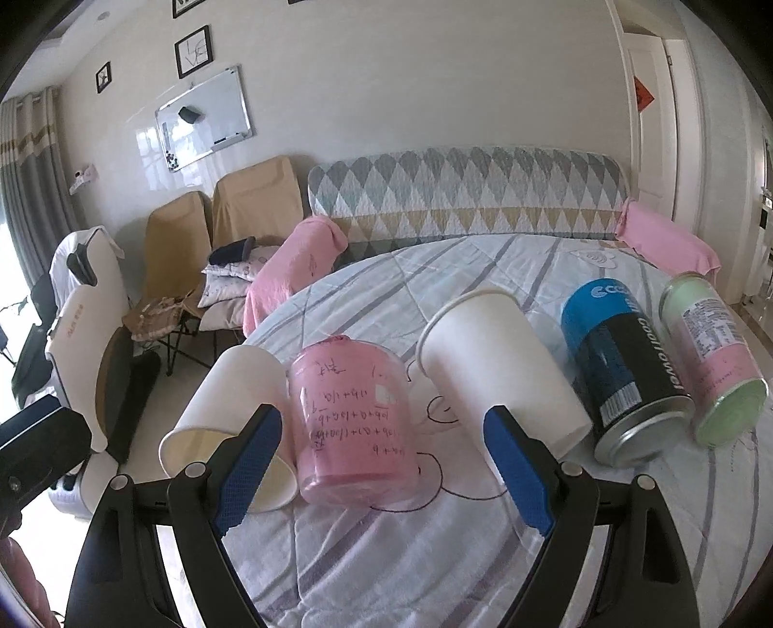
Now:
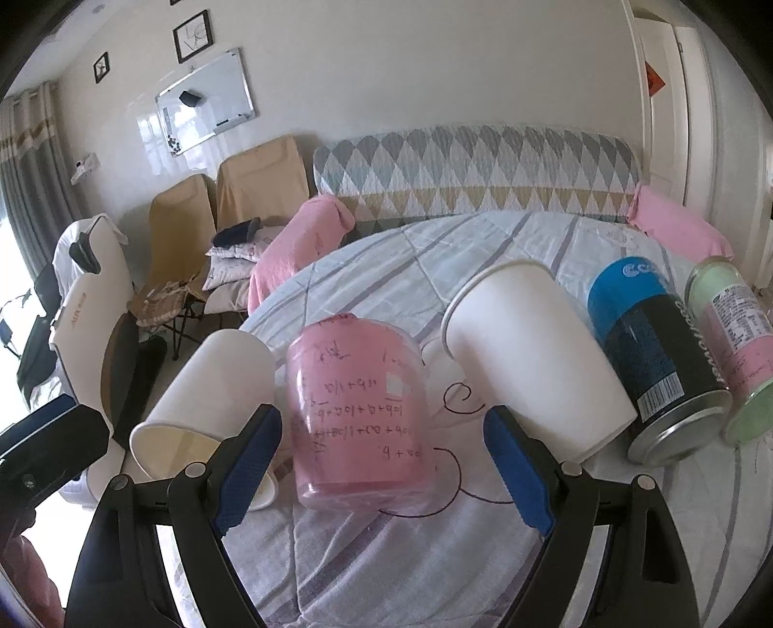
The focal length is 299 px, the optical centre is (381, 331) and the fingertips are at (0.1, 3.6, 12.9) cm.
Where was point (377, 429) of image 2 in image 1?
[368, 431]
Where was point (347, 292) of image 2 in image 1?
[340, 315]
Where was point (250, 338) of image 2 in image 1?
[265, 353]
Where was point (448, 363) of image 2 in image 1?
[424, 378]
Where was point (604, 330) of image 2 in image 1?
[574, 345]
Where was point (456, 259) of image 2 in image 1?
[442, 284]
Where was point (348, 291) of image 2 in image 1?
[342, 314]
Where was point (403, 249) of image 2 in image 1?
[393, 274]
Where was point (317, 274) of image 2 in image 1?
[313, 297]
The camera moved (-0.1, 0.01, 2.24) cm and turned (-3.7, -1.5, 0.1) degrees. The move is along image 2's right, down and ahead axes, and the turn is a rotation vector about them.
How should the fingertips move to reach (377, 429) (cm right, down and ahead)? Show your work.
Same point in image 1: (368, 431)
Lens distortion: small
Corrected for the turn = (368, 431) rotated by (3.7, 1.5, -0.1) degrees = (376, 410)
Disparity in y = 410 − 429 = -19 px
Pixels from centre = 410 − 331 = 79 px
Depth = (focal length × move down − pixels from centre × move ahead) ÷ disparity = (299 × 0.01 − 79 × 2.24) ÷ (-19) = (2.99 − 176.96) ÷ (-19) = -173.97 ÷ (-19) = 9.2 cm
Right of the camera = (x − centre x) × depth ÷ focal length = (377 − 381) × 9.2 ÷ 299 = -0.1 cm
Down from the camera = (y − centre y) × depth ÷ focal length = (429 − 331) × 9.2 ÷ 299 = 3.0 cm
Offset = (right, down, depth) − fingertips = (-0.1, 3.0, 9.2) − (0.1, 3.6, 12.9) = (-0.2, -0.6, -3.7) cm
Would closing now pinch that exact spot? maybe
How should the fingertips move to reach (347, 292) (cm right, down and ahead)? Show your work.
Same point in image 1: (340, 315)
Lens distortion: small
Corrected for the turn = (340, 315) rotated by (3.7, 1.5, -0.1) degrees = (348, 296)
Disparity in y = 296 − 292 = 4 px, too small to triangulate
Depth by eye ≈ 25.0 cm
Right of the camera = (x − centre x) × depth ÷ focal length = (347 − 381) × 25.0 ÷ 299 = -2.8 cm
Down from the camera = (y − centre y) × depth ÷ focal length = (292 − 331) × 25.0 ÷ 299 = -3.3 cm
Offset = (right, down, depth) − fingertips = (-2.8, -3.3, 25.0) − (0.1, 3.6, 12.9) = (-2.9, -6.9, 12.1) cm
Would closing now pinch that exact spot? no
